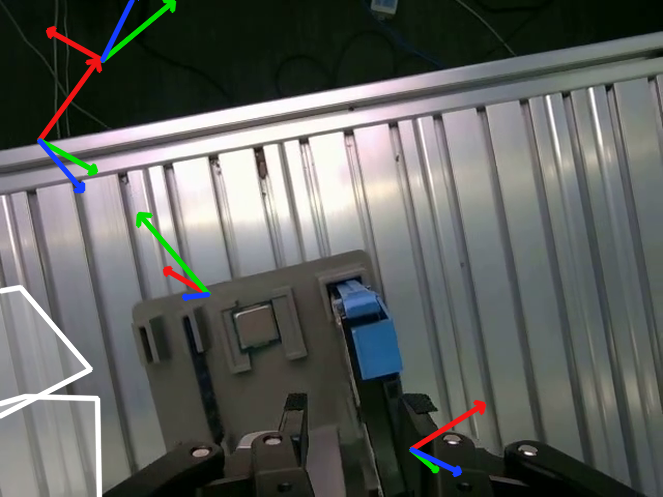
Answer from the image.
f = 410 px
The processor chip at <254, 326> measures 3.3 centimetres across.
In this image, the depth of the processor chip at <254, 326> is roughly 34.0 centimetres.
